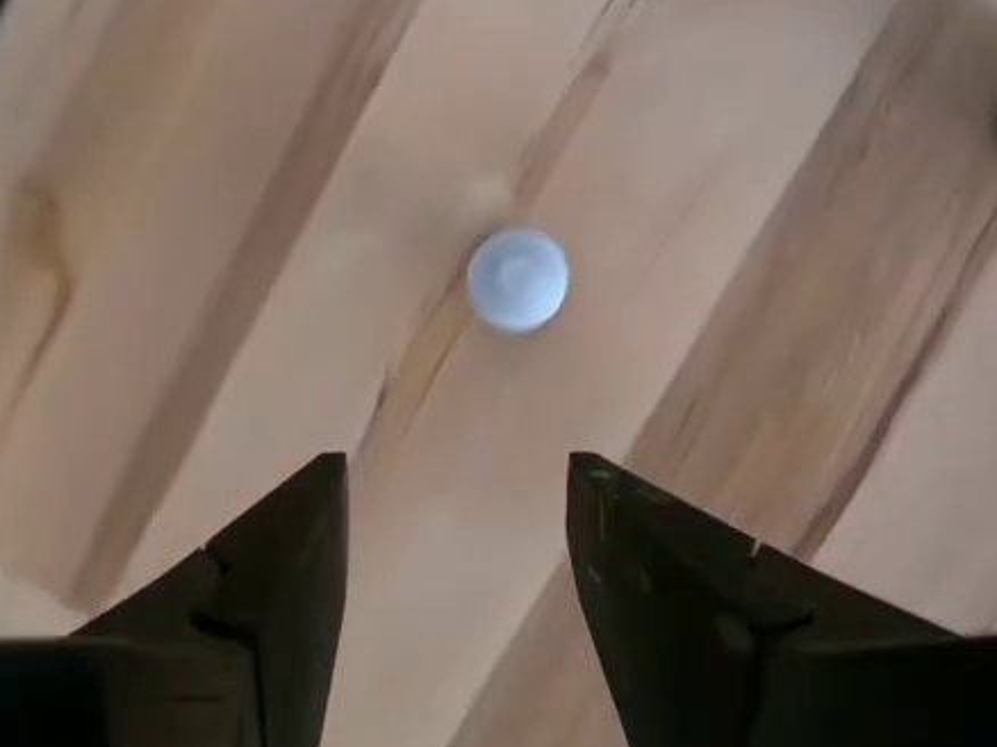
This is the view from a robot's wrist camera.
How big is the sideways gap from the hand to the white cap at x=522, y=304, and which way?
1.3 cm right.
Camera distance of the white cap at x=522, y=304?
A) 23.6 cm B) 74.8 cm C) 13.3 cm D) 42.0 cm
C
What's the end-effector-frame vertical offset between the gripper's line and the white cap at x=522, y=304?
1.8 cm up.
